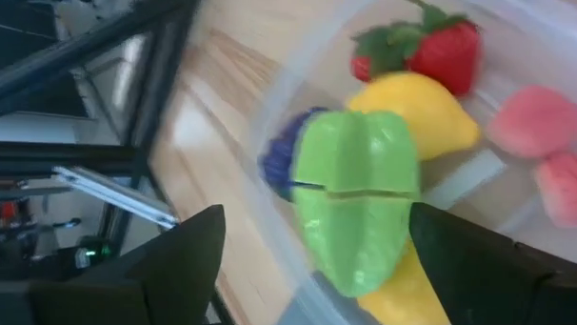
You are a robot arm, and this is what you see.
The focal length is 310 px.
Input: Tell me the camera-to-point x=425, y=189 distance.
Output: 17.0cm
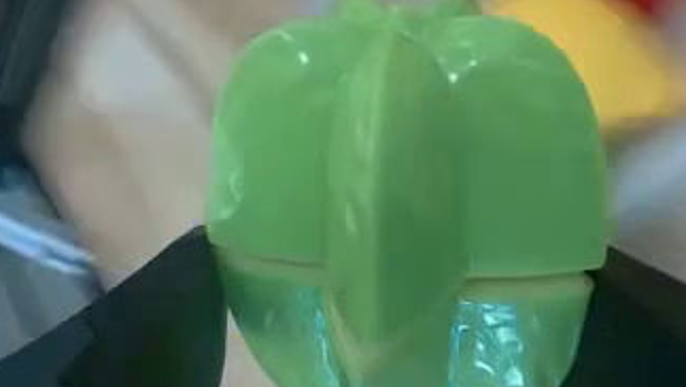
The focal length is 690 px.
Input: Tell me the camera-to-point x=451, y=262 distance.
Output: 8.2cm
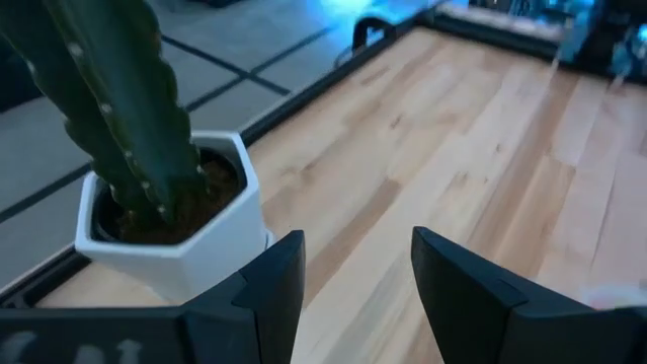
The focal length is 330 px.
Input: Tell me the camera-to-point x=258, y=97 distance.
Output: 215.4cm
